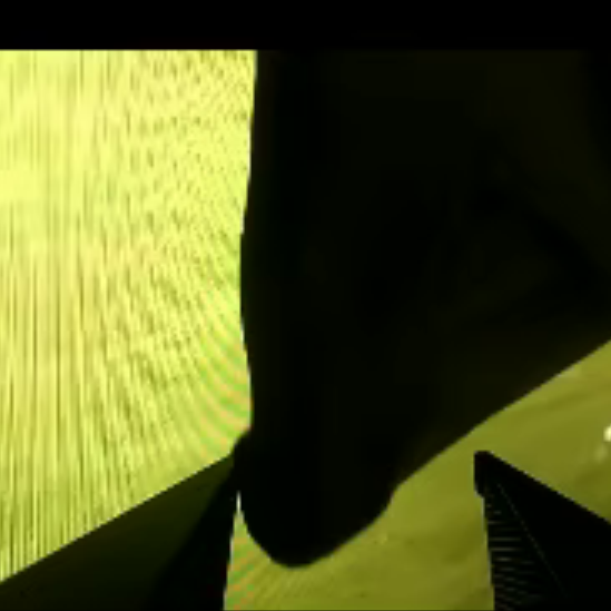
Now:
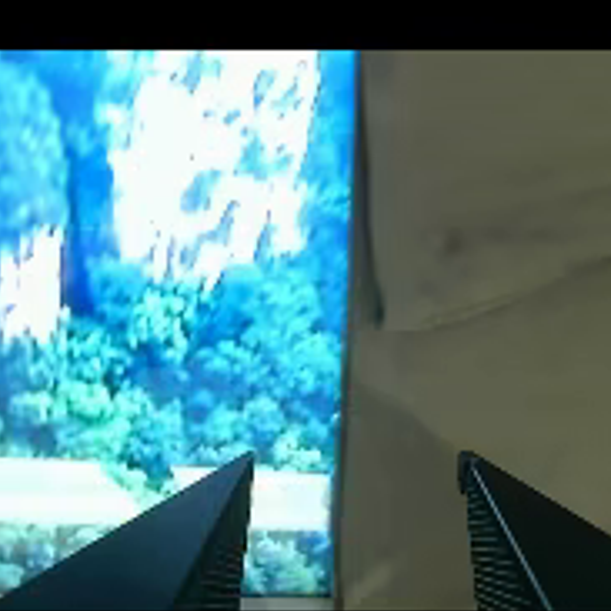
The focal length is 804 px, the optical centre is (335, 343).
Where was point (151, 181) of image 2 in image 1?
out of view
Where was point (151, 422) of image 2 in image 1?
out of view
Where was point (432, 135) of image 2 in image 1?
out of view
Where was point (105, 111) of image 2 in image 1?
out of view
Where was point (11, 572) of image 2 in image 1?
out of view
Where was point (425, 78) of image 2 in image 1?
out of view
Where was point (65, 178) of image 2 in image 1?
out of view
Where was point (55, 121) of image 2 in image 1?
out of view
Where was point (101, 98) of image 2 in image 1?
out of view
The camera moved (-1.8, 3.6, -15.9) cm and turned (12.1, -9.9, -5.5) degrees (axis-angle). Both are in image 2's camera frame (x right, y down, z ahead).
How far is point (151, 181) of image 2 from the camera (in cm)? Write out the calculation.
In image 1: out of view, so can't triangulate
Estimated depth ≈ 31.8 cm
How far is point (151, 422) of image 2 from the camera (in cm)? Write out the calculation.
In image 1: out of view, so can't triangulate
Estimated depth ≈ 33.1 cm
